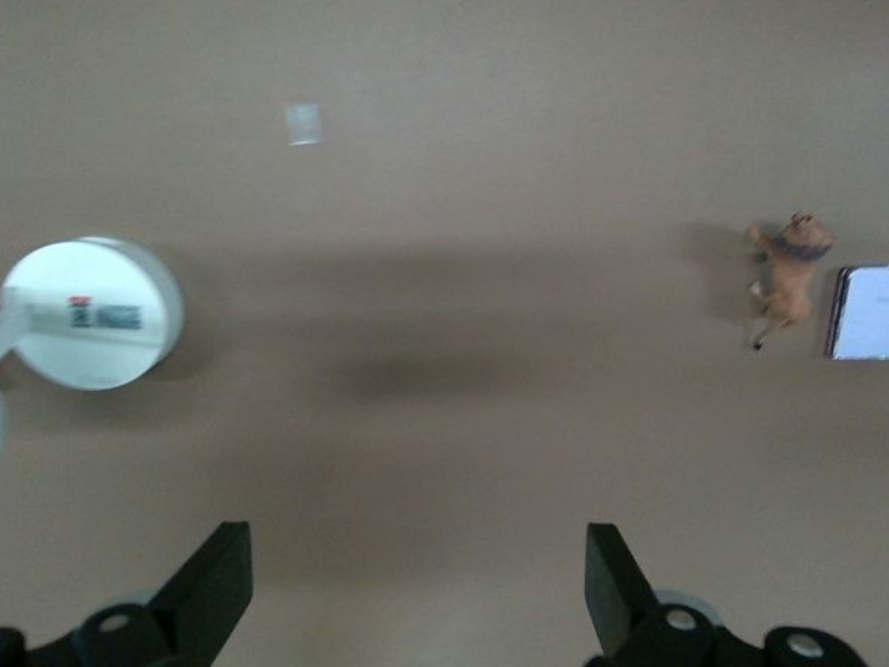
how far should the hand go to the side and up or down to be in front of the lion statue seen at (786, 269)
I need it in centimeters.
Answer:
Translate 27.3 cm to the right and 7.8 cm up.
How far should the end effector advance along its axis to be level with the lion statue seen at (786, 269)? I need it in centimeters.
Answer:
29.5 cm more.
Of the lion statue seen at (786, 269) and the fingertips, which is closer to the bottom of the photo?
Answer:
The fingertips are nearer the bottom of the photo than the lion statue seen at (786, 269).
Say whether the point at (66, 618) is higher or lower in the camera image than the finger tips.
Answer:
In the camera image, the point at (66, 618) appears lower than the finger tips.
